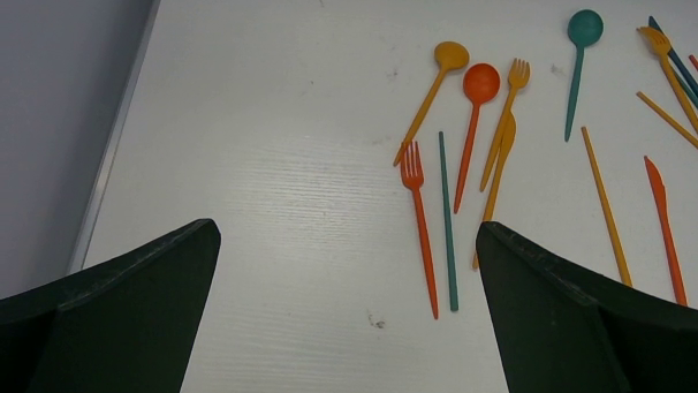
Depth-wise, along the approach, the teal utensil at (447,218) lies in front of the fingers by 17.6 cm.
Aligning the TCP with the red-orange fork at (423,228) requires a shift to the right.
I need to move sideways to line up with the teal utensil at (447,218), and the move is 8.9 cm right.
